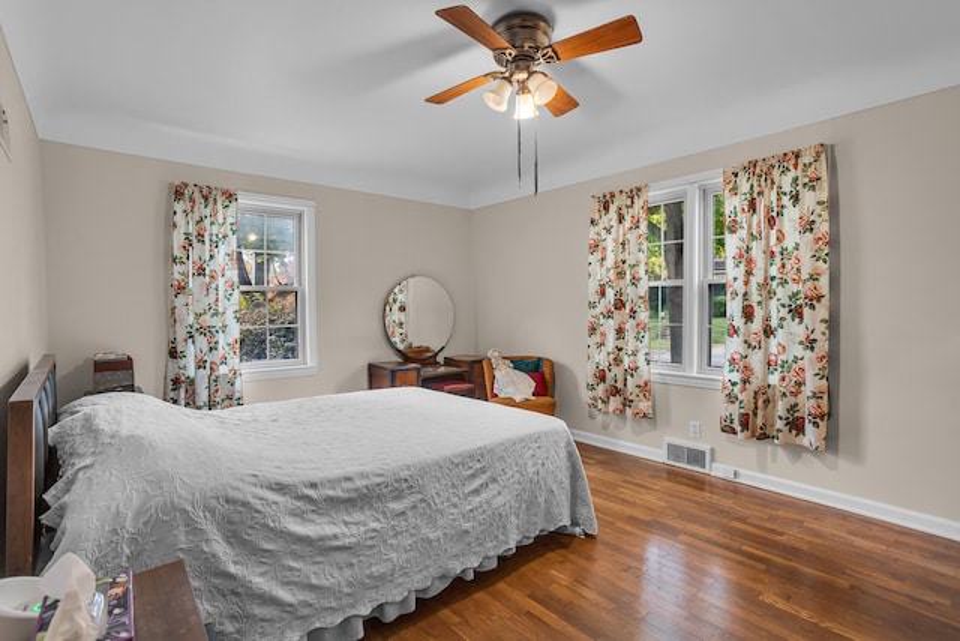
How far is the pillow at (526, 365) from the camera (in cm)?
467.2
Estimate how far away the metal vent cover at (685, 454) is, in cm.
377.8
